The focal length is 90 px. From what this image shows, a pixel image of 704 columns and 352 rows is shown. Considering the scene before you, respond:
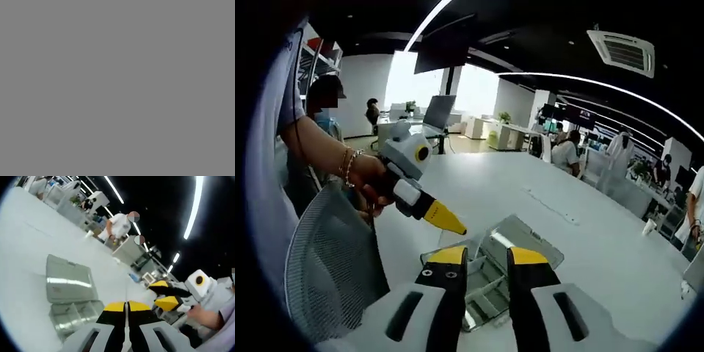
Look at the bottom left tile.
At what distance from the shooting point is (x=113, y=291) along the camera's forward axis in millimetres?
474

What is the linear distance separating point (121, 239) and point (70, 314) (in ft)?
5.309

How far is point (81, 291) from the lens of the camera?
0.228 metres

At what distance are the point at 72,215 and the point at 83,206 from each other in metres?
2.855

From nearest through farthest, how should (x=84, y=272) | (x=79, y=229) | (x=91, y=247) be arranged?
(x=84, y=272) < (x=91, y=247) < (x=79, y=229)

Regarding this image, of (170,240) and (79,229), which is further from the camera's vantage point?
(170,240)

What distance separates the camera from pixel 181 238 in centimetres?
269.8

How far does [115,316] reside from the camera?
0.235ft

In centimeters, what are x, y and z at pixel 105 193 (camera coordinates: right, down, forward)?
(-84.3, -429.6, 407.1)

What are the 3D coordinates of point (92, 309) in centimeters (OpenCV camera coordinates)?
(-6.7, 12.0, 20.3)

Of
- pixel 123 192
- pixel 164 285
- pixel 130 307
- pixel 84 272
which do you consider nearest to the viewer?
pixel 130 307

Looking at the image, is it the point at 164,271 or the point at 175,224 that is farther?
the point at 164,271

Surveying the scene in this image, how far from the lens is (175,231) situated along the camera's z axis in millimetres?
2713

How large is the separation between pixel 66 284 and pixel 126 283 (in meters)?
0.621

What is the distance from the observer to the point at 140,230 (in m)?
4.900

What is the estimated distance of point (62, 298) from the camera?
6.39 inches

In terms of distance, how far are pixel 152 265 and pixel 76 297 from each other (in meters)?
5.647

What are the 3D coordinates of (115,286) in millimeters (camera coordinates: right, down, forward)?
(-12, 141, 557)

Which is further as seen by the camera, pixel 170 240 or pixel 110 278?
pixel 170 240

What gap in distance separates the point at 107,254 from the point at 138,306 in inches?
41.58

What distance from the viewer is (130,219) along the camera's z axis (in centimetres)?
155.9

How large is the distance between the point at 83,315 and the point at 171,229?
375.0 cm

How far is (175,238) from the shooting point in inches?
118.99
